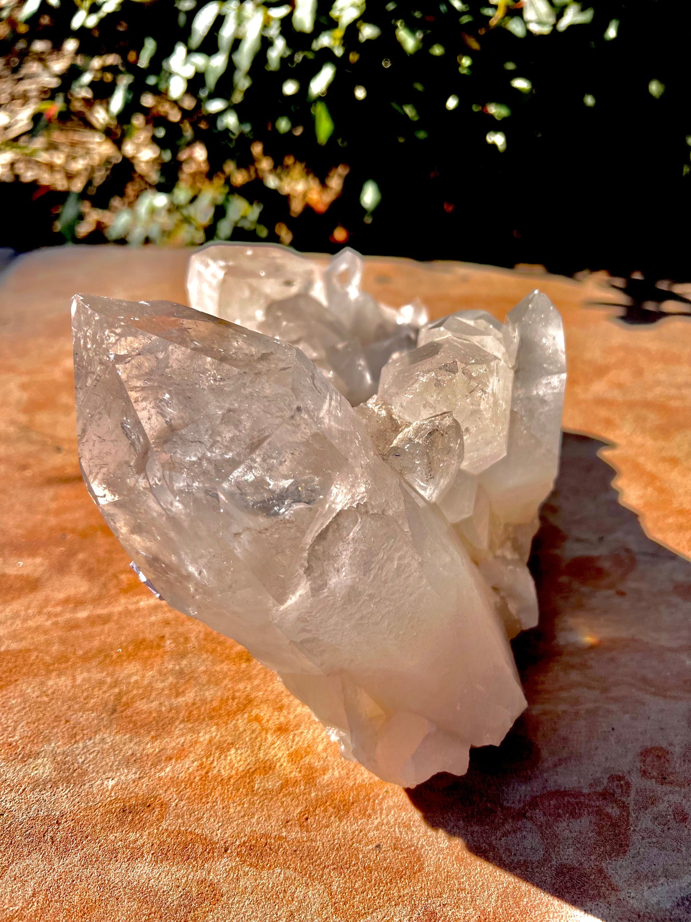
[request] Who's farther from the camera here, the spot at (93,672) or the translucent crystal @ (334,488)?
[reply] That's the spot at (93,672).
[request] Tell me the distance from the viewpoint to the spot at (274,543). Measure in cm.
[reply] Approximately 27.0 centimetres.
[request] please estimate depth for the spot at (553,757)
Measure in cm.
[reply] The spot at (553,757) sits about 31.4 centimetres away.
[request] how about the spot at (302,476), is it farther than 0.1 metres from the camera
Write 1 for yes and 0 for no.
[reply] 1
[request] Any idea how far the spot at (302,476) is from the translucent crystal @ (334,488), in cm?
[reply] Just about 0.8 centimetres.
